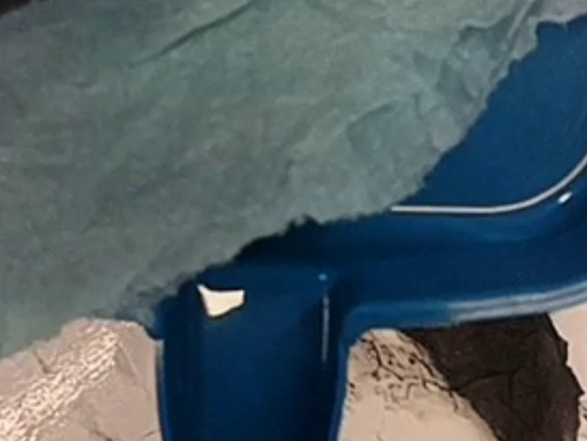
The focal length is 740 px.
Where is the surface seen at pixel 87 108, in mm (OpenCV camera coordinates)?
(-20, -11, 68)

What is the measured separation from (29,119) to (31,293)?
0.70 inches

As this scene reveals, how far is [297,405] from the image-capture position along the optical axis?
7.9cm

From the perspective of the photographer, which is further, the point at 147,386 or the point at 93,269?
the point at 147,386

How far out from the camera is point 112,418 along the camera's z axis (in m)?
0.29

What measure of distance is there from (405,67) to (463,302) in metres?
0.03

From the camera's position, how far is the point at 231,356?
0.08 meters

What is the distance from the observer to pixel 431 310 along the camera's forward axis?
0.08 m

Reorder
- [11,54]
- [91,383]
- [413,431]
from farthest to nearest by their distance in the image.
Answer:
[413,431]
[91,383]
[11,54]

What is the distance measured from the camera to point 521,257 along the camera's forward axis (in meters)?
0.09

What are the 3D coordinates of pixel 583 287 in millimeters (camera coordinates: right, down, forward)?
(31, 7, 75)

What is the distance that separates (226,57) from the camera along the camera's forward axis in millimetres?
69

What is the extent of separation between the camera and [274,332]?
0.259 ft

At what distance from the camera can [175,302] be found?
7.7 cm

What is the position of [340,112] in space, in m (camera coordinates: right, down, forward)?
(0.005, -0.010, 0.072)

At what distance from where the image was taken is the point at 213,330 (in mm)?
79

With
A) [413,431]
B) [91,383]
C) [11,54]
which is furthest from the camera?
[413,431]

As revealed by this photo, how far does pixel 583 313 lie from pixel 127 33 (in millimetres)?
300

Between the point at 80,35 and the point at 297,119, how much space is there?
0.02m

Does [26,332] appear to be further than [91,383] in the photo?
No

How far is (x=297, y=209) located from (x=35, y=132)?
0.03m

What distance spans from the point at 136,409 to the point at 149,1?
9.74 inches

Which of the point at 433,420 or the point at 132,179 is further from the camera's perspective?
the point at 433,420
